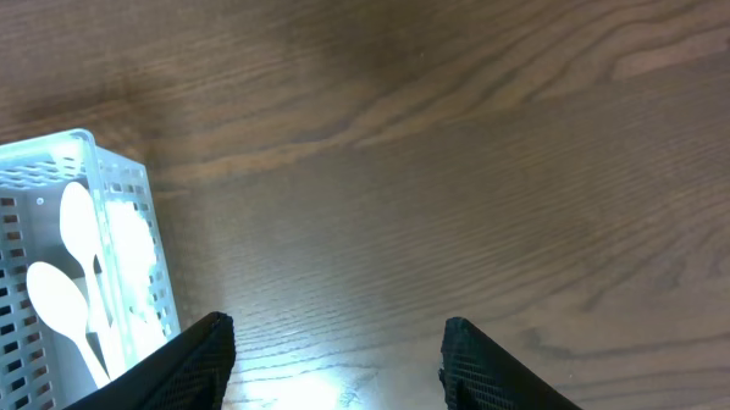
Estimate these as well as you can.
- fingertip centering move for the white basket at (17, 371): Left by 23 cm, down by 16 cm.
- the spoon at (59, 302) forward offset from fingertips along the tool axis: 17 cm.
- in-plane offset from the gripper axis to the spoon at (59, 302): Left by 21 cm, down by 13 cm.
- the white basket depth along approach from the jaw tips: 13 cm.
